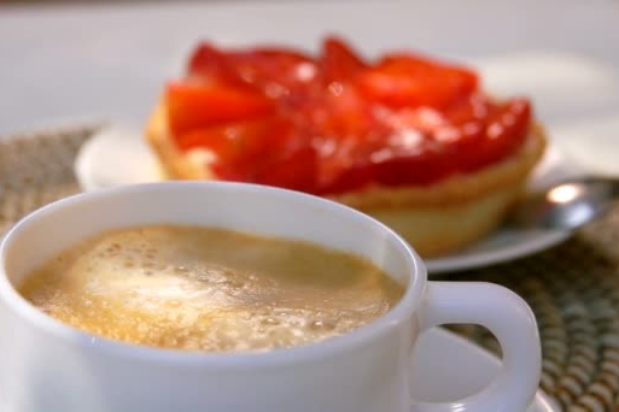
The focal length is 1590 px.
Looking at the cup rim and point column 508, row 133, what sits nearer the lens is the cup rim.
Looking at point column 177, row 240 and the white plate at column 140, row 165, what sits nearer the lens is point column 177, row 240.
Looking at the sliced strawberry at column 256, row 69 and point column 332, row 293, what sits nearer the lens is point column 332, row 293.
Seen from the camera, the metal spoon lies at a depth of 42.9 centimeters.
Relative to the camera, the golden pastry crust sits at a depth of 41.6 centimeters.
Relative to the camera, point column 281, row 129 sits at a depth of 43.0 centimeters.
